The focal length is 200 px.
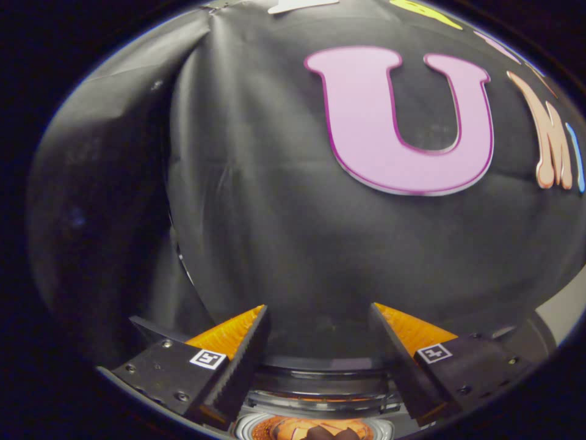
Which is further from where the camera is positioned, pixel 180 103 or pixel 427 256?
pixel 427 256

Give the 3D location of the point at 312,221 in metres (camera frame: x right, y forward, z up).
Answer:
(0.029, 0.296, -0.003)

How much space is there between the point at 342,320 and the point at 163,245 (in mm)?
355

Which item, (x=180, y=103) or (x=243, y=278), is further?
(x=243, y=278)

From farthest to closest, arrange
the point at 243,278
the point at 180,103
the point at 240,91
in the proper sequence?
the point at 243,278 > the point at 240,91 > the point at 180,103

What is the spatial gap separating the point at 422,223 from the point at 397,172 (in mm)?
98

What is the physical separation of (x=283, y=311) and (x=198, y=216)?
0.25m

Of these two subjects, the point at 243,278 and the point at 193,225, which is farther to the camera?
the point at 243,278

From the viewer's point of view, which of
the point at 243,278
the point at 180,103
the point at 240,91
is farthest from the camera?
the point at 243,278

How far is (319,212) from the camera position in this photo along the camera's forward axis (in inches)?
11.46

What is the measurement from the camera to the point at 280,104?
0.814 feet

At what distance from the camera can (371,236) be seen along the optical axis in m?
0.28

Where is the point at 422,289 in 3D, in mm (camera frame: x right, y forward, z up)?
(232, 287, -146)

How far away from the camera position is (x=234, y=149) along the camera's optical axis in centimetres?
26.1

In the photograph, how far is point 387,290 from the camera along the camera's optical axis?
30.5 centimetres

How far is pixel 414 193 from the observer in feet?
0.81

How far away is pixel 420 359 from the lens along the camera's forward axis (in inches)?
2.10

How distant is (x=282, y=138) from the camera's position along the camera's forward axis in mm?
265

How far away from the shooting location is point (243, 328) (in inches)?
4.26

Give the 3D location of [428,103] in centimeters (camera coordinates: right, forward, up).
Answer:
(18.4, 19.0, 19.8)

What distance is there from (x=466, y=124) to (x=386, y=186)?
176mm

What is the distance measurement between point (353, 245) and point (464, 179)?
8.43 inches

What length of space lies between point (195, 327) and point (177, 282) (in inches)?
3.80
